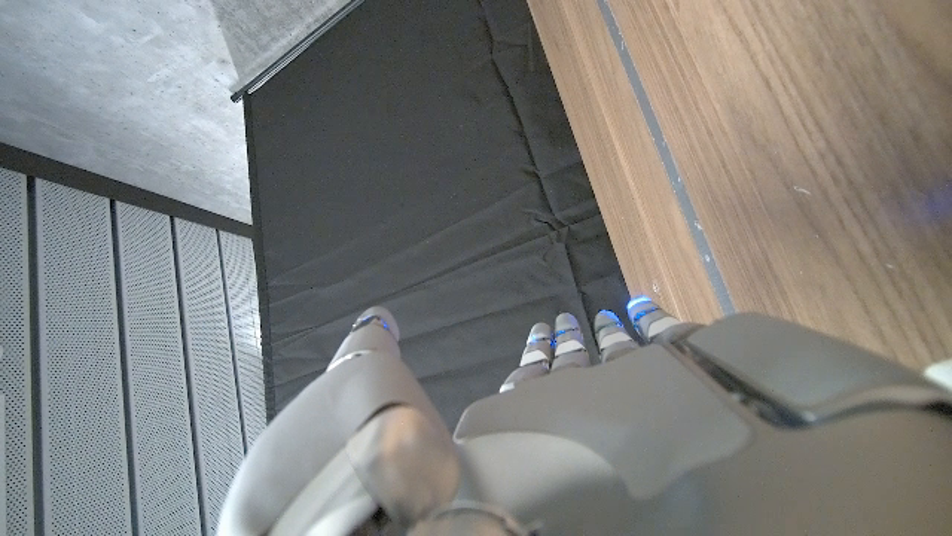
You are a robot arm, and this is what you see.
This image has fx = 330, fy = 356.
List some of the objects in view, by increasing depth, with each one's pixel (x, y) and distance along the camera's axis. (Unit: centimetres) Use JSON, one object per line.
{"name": "wooden panel", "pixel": [653, 246], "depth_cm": 33.8}
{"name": "black fabric curtain", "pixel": [420, 160], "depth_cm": 76.3}
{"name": "perforated white panel", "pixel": [164, 460], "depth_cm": 117.9}
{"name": "perforated white panel", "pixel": [217, 428], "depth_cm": 138.1}
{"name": "perforated white panel", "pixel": [238, 256], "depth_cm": 171.1}

